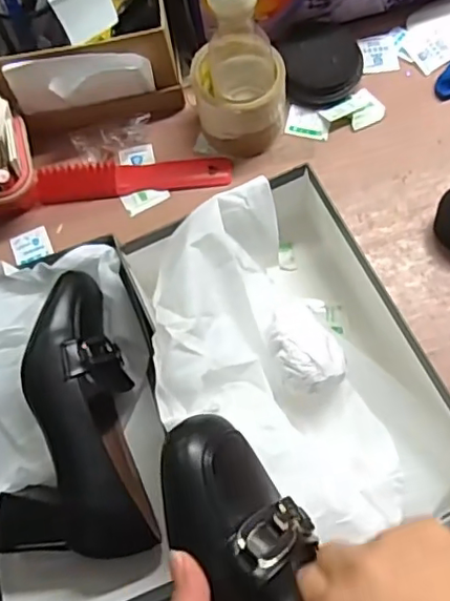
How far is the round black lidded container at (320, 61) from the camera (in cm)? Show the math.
Opposite edges: (279, 52), (361, 52)
Real size: about 8.8 cm
Apparent size = 361 - 279 = 82 px
Focal length: about 610 px
Distance from the camera = focal length * real size / apparent size = 610 * 8.8 / 82 = 65.5 cm
